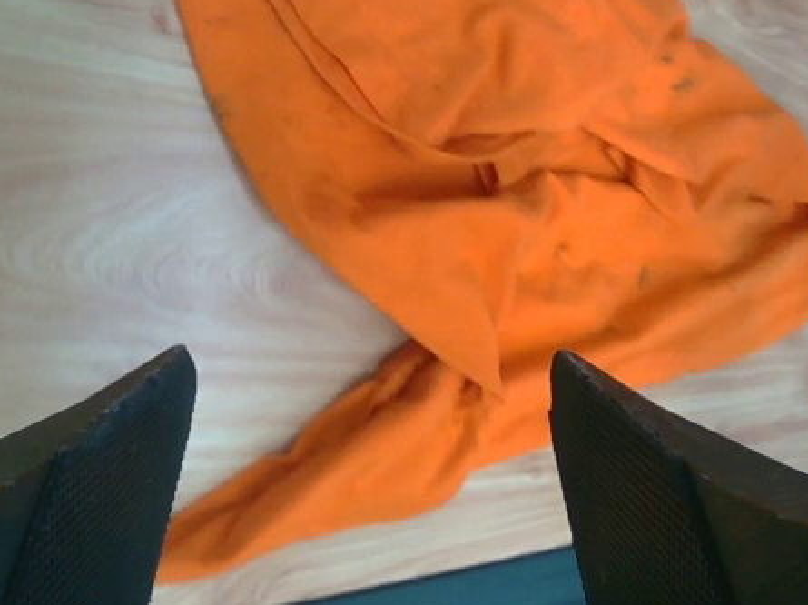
(1) Exercise: find the lateral displacement from the fingertips to the orange cloth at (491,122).
[A] right by 52 millimetres
[B] left by 52 millimetres
Solution: A
(2) What's the approach-axis offset to the orange cloth from the fingertips?
[A] 281 millimetres
[B] 110 millimetres
[C] 176 millimetres
[D] 69 millimetres
Solution: C
